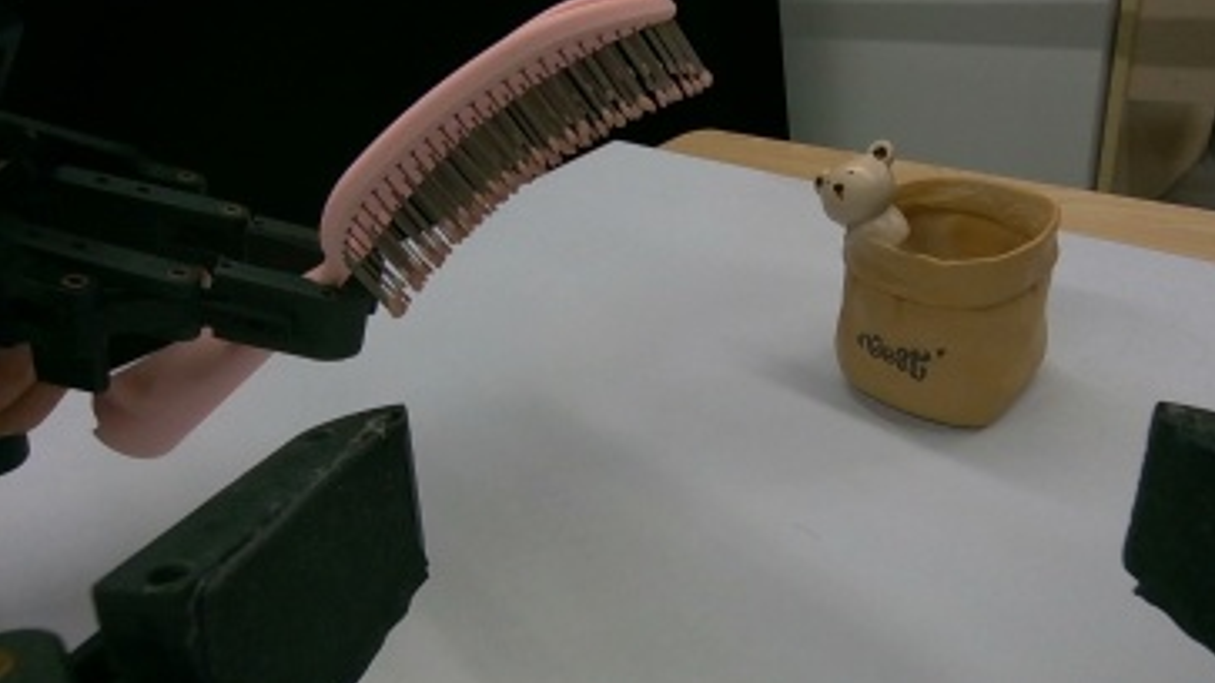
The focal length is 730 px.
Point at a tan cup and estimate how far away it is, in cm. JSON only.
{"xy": [938, 339], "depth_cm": 26.7}
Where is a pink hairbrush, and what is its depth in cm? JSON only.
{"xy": [594, 61], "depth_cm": 18.5}
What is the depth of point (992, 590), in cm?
23.1
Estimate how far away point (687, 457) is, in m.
0.309
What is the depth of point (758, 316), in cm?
38.7
